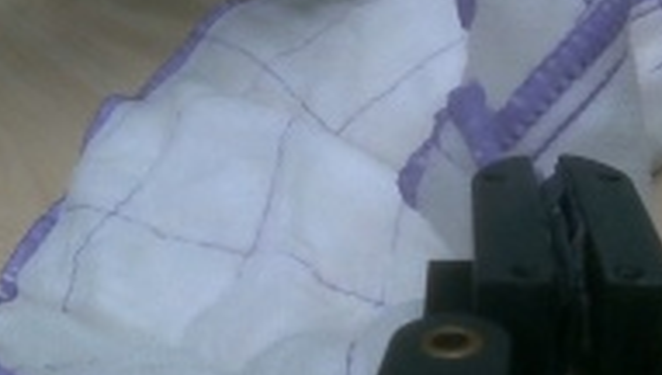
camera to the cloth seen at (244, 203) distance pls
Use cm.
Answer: 23.8 cm
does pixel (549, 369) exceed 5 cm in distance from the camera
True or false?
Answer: True
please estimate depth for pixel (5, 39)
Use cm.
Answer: 34.8 cm
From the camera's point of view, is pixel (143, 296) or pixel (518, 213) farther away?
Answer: Pixel (143, 296)
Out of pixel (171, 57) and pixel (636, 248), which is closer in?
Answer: Pixel (636, 248)
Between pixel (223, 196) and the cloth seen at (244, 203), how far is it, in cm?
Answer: 0.8 cm
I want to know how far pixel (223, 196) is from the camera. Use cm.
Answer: 24.2 cm
